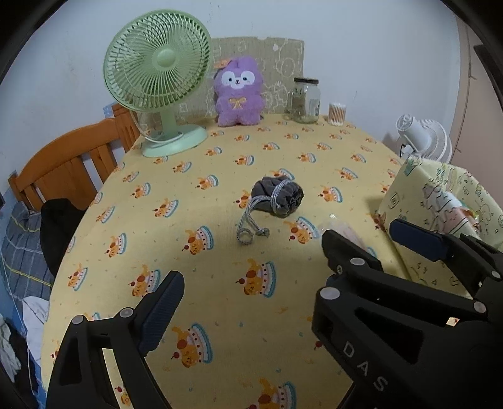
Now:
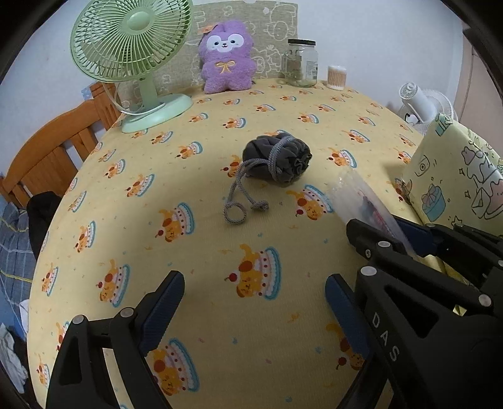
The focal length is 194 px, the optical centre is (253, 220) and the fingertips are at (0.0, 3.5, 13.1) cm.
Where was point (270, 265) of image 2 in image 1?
[268, 273]
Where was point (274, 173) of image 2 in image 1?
[274, 207]
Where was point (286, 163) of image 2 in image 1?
[284, 200]
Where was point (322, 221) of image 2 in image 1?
[308, 244]
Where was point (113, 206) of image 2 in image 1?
[142, 223]
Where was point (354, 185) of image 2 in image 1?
[337, 217]
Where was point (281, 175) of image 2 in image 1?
[280, 209]
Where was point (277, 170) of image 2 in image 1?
[277, 206]
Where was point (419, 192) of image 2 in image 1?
[390, 221]
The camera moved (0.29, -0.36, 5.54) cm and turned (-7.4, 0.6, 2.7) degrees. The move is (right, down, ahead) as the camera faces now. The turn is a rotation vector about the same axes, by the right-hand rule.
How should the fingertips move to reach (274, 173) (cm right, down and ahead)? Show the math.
Same point in image 1: (274, 207)
Lens distortion: small
With the camera's turn undone = (274, 207) rotated by (7.4, -0.6, -2.7) degrees = (271, 181)
Shift in y = 181 - 173 = 8 px, too small to triangulate
Estimated depth ~ 16.0 cm
Right of the camera = (x - centre x) * depth / focal length = (274 - 253) * 16.0 / 194 = 1.7 cm
Down from the camera = (y - centre y) * depth / focal length = (173 - 220) * 16.0 / 194 = -3.9 cm
From the fingertips = (right, down, depth) - fingertips = (1.7, -3.9, 16.0) - (0.0, 3.5, 13.1) = (1.7, -7.4, 2.9) cm
If I closed now, would that point be between the fingertips? no
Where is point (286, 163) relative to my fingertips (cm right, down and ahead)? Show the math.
Same point in image 1: (284, 200)
Lens distortion: too large to triangulate
Estimated depth ~ 15.2 cm
Right of the camera ~ 2.7 cm
Down from the camera ~ -4.6 cm
From the fingertips = (right, down, depth) - fingertips = (2.7, -4.6, 15.2) - (0.0, 3.5, 13.1) = (2.7, -8.1, 2.1) cm
If I closed now, would that point be between the fingertips? no
